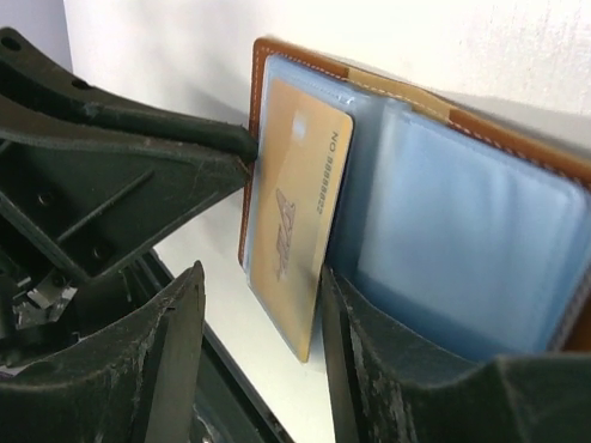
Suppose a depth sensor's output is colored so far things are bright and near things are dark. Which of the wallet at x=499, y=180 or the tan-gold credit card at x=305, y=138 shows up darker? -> the wallet
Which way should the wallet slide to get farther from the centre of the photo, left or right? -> right
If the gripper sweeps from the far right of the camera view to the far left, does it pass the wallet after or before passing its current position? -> before
